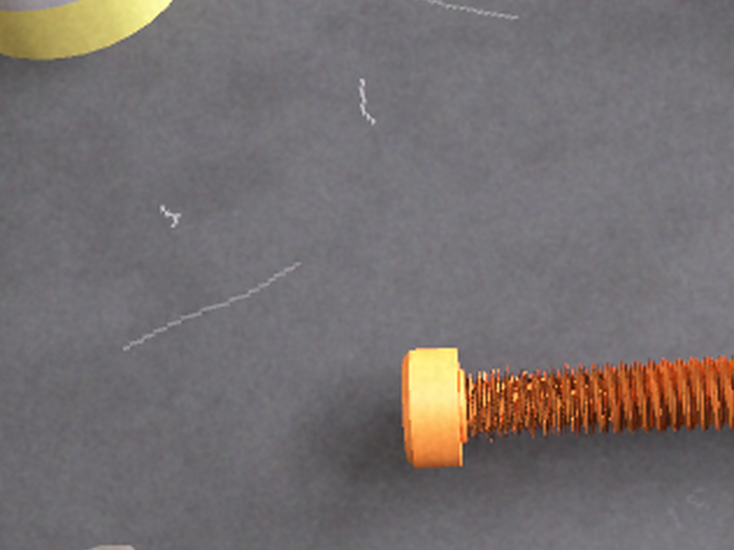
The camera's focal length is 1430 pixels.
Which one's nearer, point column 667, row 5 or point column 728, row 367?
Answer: Should be point column 728, row 367.
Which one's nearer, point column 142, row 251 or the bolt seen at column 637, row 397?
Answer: Should be the bolt seen at column 637, row 397.
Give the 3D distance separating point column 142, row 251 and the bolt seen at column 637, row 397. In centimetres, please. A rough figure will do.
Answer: Estimated: 9 centimeters.
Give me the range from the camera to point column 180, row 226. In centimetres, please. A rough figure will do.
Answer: I'd say 26 centimeters.
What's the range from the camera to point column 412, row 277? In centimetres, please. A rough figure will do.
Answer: I'd say 25 centimeters.
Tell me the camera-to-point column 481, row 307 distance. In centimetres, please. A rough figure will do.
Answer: About 24 centimeters from the camera.
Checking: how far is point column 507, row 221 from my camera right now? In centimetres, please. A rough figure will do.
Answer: 25 centimeters, roughly.
